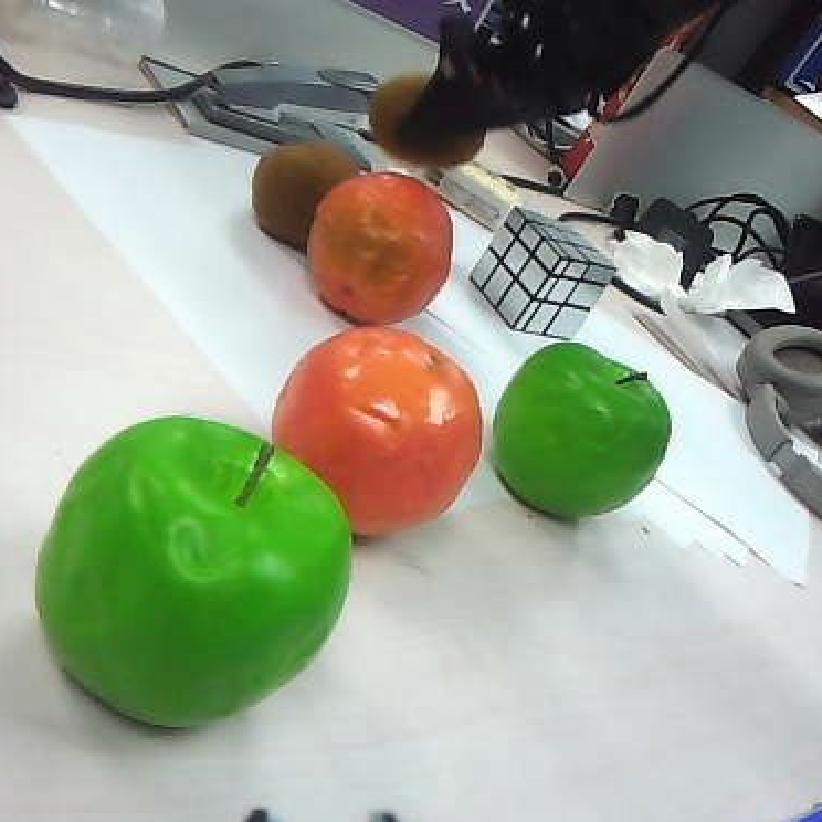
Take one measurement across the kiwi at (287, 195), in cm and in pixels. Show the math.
True size ≈ 5.9 cm
Opposite edges: (263, 230), (326, 142)
Apparent size = sqrt((326 - 263)^2 + (230 - 142)^2) = 108 px
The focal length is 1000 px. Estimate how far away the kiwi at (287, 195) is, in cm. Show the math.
Depth = focal length * true size / apparent size = 1000 * 5.9 / 108 = 54.6 cm
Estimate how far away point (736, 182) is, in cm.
109.3
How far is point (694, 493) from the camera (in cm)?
58.6
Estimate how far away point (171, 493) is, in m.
0.25
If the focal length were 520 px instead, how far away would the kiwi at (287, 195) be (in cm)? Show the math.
Depth = focal length * true size / apparent size = 520 * 5.9 / 108 = 28.4 cm
